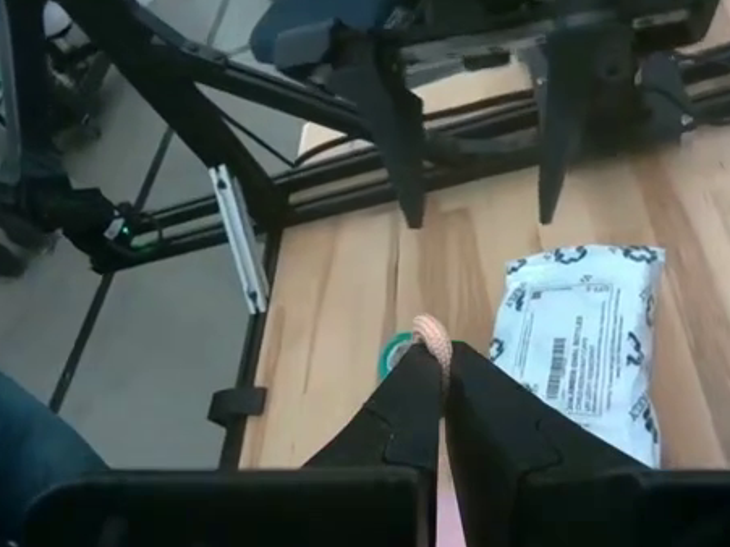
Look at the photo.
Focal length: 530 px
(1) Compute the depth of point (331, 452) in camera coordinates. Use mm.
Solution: Somewhere near 63mm.
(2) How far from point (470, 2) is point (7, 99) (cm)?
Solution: Approximately 54.9cm.
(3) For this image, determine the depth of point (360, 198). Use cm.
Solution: Around 56.3cm.
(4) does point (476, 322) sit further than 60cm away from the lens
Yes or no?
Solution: No.
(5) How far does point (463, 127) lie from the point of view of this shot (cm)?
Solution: That's 54.7cm.
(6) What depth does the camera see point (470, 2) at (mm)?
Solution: It's roughly 215mm from the lens.
